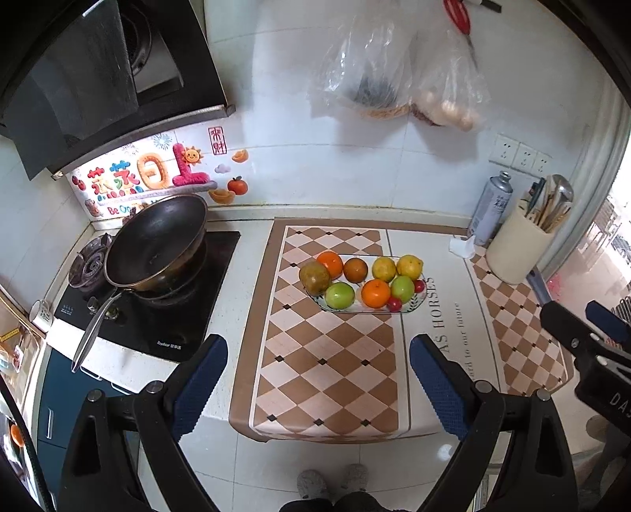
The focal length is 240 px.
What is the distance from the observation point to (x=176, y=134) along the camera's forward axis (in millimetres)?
499

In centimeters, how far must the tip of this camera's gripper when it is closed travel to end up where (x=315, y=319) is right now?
37.9

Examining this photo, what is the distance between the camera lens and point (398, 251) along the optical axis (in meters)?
0.624

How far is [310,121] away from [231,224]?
393 millimetres

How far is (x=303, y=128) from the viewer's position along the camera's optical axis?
50.8cm

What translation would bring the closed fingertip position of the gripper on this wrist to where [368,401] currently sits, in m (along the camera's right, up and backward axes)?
(0.094, -0.211, -0.256)

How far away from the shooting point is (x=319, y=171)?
60.3 centimetres

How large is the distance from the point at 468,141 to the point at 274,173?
53.3 cm

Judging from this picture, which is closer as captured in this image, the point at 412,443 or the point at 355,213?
the point at 355,213

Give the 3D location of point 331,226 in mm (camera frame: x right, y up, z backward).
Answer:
(41, 119, -692)

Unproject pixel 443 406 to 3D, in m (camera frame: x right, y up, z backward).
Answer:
(0.051, -0.056, -0.076)

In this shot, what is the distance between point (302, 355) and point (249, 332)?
0.122m

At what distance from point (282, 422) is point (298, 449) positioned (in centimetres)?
79.0

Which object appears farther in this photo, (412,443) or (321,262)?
(412,443)

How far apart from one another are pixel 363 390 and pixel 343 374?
0.050 m

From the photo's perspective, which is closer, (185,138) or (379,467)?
(185,138)

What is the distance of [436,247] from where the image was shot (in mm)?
633

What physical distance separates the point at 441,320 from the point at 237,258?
1.741ft

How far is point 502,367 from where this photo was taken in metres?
0.396

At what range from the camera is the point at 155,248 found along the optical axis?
22.08 inches

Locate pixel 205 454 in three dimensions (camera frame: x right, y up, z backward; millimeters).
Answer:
(-563, -943, -845)

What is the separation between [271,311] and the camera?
0.516 metres

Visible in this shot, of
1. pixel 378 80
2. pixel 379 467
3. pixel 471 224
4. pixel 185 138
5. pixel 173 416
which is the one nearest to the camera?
pixel 173 416

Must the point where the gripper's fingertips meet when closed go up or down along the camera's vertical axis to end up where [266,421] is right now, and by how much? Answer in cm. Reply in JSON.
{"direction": "down", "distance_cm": 24.2}

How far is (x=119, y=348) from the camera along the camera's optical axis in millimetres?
434

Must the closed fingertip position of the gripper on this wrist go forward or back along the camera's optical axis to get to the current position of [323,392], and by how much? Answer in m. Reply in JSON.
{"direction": "forward", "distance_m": 0.272}

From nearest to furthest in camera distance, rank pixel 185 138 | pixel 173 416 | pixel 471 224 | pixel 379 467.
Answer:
pixel 173 416, pixel 185 138, pixel 471 224, pixel 379 467
